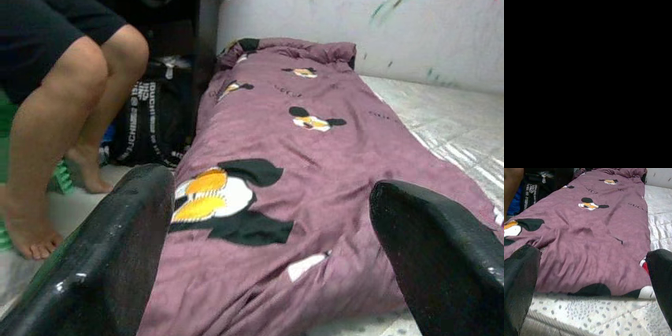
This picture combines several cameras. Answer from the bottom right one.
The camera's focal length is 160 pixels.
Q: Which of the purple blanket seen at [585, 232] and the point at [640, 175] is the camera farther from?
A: The point at [640, 175] is the more distant one.
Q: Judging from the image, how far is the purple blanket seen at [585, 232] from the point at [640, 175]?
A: 103cm
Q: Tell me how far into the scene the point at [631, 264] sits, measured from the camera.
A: About 39cm.
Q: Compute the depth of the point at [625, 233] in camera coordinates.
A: I'd say 52cm.
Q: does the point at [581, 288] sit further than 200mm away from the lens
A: Yes
